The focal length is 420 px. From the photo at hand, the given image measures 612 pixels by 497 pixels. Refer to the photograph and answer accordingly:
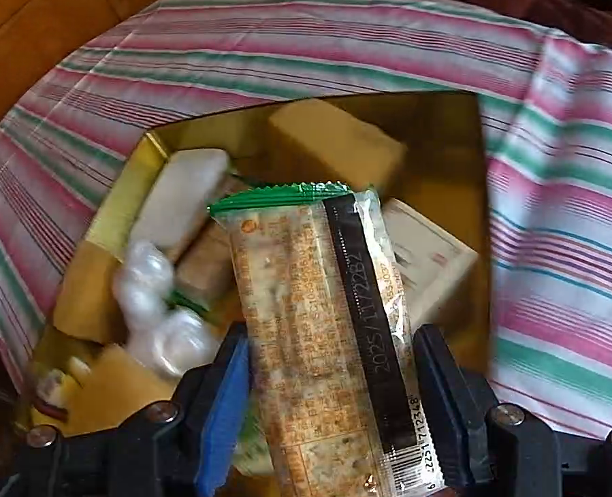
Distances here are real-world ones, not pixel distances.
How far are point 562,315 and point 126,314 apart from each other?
261 millimetres

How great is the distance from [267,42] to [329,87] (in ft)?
0.471

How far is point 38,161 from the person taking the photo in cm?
51.1

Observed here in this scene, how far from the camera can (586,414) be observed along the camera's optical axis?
167 mm

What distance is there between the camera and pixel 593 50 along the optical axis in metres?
0.293

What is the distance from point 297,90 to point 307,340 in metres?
0.316

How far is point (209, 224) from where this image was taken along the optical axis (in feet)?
0.945

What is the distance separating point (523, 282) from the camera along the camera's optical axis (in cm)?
21.9

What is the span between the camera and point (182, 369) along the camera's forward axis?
0.219 meters

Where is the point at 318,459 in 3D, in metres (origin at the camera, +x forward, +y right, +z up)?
(0.101, 0.003, -0.056)

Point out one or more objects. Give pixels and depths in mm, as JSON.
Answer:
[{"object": "shiny gold box", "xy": [444, 128], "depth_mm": 258}, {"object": "pale carton", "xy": [431, 264], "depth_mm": 184}, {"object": "cracker packet", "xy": [329, 346], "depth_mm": 110}]

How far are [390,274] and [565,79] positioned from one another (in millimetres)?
301

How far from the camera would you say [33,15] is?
0.672 metres

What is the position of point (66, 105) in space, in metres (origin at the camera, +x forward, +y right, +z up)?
(0.585, -0.402, 0.230)

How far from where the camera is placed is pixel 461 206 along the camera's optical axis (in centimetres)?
25.5

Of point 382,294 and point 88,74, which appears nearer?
point 382,294

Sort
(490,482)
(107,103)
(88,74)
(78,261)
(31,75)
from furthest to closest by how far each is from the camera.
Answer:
(31,75), (88,74), (107,103), (78,261), (490,482)

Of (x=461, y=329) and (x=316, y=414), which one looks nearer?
(x=316, y=414)
